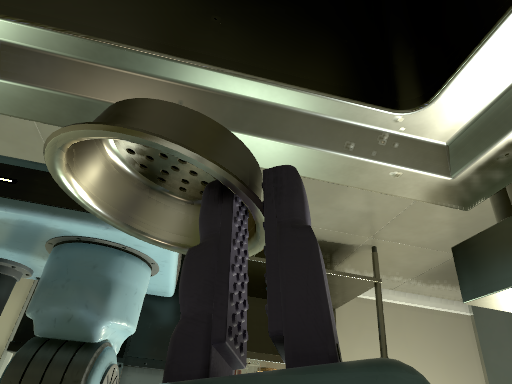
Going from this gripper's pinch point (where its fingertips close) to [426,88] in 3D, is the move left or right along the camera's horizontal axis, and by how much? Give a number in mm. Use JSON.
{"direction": "right", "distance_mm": 123}

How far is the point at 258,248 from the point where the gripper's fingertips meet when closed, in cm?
2.4

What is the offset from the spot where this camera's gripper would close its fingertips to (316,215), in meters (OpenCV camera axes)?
(0.337, 0.134, 1.878)

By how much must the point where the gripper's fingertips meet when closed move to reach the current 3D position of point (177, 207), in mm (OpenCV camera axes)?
(-38, 8, 39)

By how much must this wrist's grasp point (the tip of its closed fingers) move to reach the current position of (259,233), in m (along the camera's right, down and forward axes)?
(-0.002, 0.015, 0.000)

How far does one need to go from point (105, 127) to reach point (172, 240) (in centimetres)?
7.3

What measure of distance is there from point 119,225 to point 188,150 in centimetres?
7.4

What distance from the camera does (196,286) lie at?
8.6cm

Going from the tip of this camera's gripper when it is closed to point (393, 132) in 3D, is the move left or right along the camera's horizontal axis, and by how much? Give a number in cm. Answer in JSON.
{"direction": "right", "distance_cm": 10.7}

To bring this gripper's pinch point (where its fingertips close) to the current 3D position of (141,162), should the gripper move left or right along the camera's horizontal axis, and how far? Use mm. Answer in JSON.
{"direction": "left", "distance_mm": 49}

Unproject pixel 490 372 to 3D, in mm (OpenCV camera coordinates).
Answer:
(1354, 1042, 2051)

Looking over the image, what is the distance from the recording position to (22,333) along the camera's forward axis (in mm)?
620

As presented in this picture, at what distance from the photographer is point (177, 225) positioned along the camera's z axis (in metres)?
0.155

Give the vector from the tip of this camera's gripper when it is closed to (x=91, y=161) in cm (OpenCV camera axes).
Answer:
(-6.4, -1.0, 1.3)

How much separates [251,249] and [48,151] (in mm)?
74

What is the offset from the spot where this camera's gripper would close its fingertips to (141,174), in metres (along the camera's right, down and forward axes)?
(-0.052, -0.006, 0.032)

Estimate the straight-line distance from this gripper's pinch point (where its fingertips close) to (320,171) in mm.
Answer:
203

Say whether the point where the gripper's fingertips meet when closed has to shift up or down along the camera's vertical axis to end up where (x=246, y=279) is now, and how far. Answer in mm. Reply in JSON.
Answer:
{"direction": "down", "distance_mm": 26}

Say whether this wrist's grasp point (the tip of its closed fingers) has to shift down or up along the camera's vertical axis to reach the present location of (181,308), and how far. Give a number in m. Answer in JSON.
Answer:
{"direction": "down", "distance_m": 0.029}

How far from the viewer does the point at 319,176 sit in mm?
320
